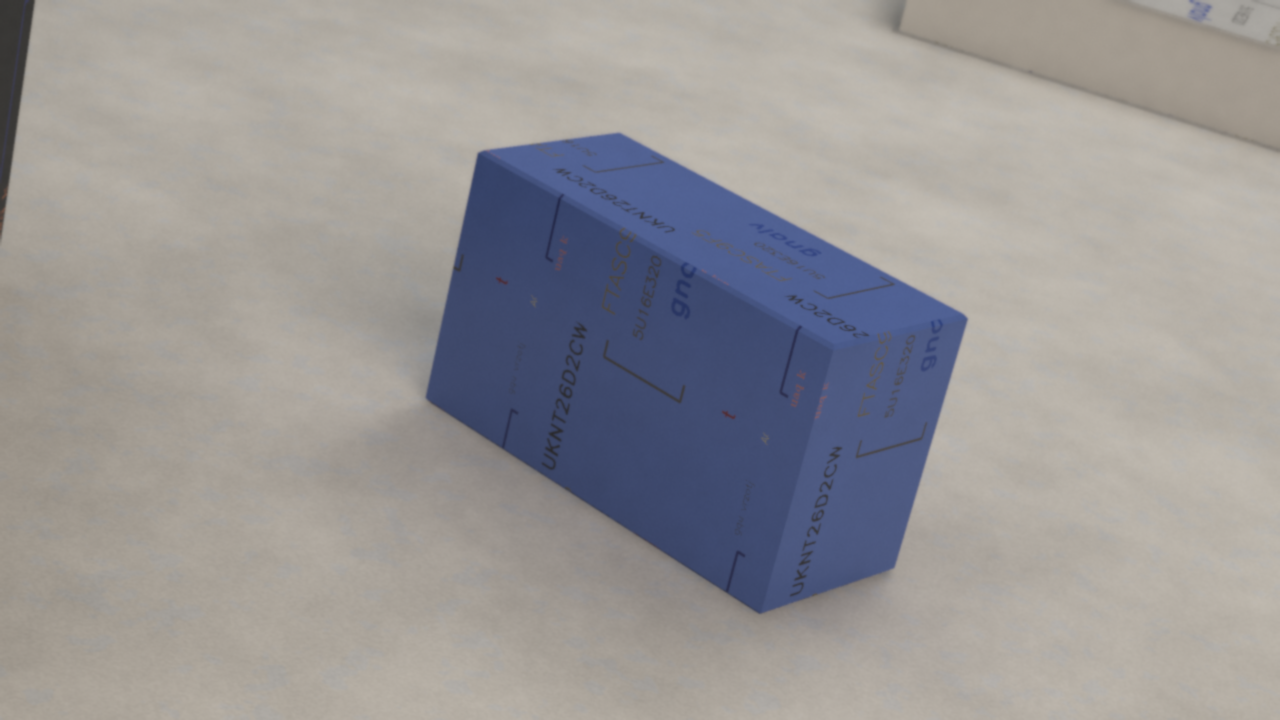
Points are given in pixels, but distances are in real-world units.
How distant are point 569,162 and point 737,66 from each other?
0.288 metres

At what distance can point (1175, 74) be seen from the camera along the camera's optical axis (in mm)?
867

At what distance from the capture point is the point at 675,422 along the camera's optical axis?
50.7cm

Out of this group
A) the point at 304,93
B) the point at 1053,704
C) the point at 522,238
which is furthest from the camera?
the point at 304,93

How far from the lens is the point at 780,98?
2.613 feet

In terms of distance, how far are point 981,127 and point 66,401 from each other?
0.373 metres

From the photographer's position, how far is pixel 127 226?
60.1 cm

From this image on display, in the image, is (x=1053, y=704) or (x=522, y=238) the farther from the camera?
(x=522, y=238)

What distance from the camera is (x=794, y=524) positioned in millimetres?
495

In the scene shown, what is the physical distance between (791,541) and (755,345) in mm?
37

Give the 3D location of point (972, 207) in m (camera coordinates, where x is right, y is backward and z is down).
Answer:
(0.090, -0.745, -0.041)

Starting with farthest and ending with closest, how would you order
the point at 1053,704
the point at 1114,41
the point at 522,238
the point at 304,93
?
the point at 1114,41, the point at 304,93, the point at 522,238, the point at 1053,704

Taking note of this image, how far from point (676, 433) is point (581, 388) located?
0.025 m

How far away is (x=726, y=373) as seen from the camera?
497 mm

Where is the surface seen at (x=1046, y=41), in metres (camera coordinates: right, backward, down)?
(0.130, -0.877, -0.102)

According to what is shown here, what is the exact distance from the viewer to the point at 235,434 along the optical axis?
52.0 centimetres

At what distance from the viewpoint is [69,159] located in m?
0.629

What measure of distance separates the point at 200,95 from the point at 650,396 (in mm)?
222

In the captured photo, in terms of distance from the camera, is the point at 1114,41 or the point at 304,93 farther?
the point at 1114,41

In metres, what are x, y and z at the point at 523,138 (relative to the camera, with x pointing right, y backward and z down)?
(-0.030, -0.713, -0.058)

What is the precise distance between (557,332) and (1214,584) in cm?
14.6

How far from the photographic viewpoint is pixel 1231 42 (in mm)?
858

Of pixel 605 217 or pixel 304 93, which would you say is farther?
pixel 304 93
